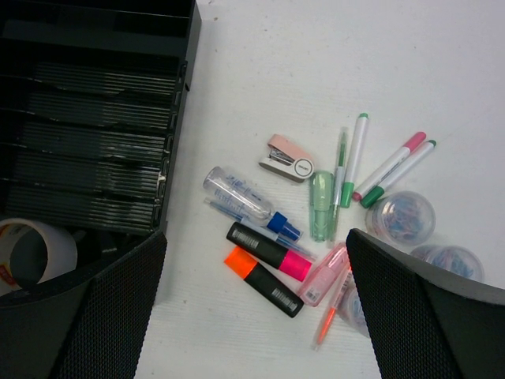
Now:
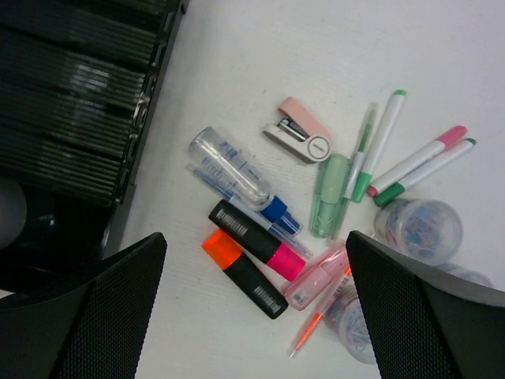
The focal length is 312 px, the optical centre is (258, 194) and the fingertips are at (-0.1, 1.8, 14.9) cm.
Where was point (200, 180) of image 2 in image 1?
[216, 209]
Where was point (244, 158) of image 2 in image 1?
[248, 187]
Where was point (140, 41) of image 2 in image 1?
[158, 115]
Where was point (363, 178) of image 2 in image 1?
[347, 187]
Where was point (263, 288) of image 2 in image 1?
[280, 290]
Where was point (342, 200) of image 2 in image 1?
[333, 207]
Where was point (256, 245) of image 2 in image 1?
[268, 255]
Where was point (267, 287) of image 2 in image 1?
[282, 289]
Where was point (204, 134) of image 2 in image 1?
[213, 172]
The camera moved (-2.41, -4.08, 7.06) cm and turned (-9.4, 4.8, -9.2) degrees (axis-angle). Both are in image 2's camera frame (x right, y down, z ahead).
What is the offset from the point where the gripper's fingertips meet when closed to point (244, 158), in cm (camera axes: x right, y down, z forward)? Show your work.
In image 1: (248, 187)
Lens distortion: small
Without the rotation = (248, 187) rotated by (9.4, -4.8, 9.2) degrees = (227, 131)
Shift in y = 131 - 158 = -27 px
Pixels from centre = 131 - 194 = -63 px
Depth = (focal length · move down - pixels from centre · move ahead) / shift = (312 · (-4.08) - (-63) · 7.06) / (-27) = (-1272.96 - (-444.78)) / (-27) = -828.18 / (-27) = 30.7 cm
Right of the camera = (x - centre x) · depth / focal length = (244 - 258) · 30.7 / 312 = -1.4 cm
Down from the camera = (y - centre y) · depth / focal length = (158 - 194) · 30.7 / 312 = -3.5 cm
From the fingertips = (right, down, depth) - fingertips = (-1.4, -3.5, 30.7) - (-0.1, 1.8, 14.9) = (-1.3, -5.3, 15.8) cm
Between the fingers? no
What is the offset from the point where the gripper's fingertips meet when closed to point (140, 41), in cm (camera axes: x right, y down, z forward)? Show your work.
In image 1: (158, 115)
Lens distortion: small
Without the rotation = (158, 115) rotated by (9.4, -4.8, 9.2) degrees = (141, 35)
Shift in y = 35 - 41 = -6 px, too small to triangulate
Depth by eye ≈ 28.7 cm
Right of the camera ≈ -11.0 cm
Down from the camera ≈ -14.3 cm
From the fingertips = (right, down, depth) - fingertips = (-11.0, -14.3, 28.7) - (-0.1, 1.8, 14.9) = (-10.9, -16.1, 13.8) cm
Between the fingers? no
